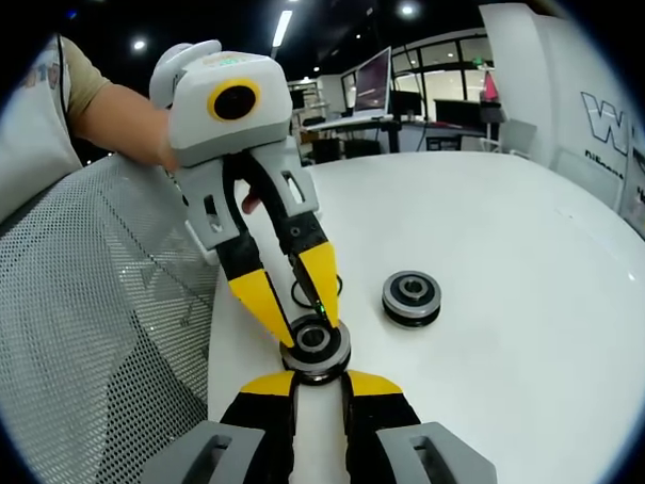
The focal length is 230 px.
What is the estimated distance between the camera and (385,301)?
0.466 feet

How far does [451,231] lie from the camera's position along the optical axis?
228mm

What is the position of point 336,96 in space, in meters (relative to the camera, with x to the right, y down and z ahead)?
(0.291, -3.055, 3.998)

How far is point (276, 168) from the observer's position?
138 mm

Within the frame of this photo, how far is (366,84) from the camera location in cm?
66.9

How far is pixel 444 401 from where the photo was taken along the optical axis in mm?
89

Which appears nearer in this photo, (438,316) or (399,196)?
(438,316)

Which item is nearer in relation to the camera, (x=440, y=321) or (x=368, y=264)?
(x=440, y=321)

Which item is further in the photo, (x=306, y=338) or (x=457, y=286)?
(x=457, y=286)

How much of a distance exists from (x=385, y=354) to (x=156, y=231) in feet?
0.920

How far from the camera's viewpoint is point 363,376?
91mm

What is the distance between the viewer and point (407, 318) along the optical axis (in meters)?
0.130

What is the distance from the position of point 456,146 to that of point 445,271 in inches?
81.50

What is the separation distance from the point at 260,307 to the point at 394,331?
9.0 centimetres

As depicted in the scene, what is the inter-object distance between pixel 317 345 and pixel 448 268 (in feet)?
0.454

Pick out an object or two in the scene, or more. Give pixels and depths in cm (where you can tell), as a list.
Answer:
- wheel [316,351]: 11.2 cm
- thin black ring [294,299]

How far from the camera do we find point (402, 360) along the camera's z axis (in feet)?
0.387

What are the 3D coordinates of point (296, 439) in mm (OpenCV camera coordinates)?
(-14, 104, 84)
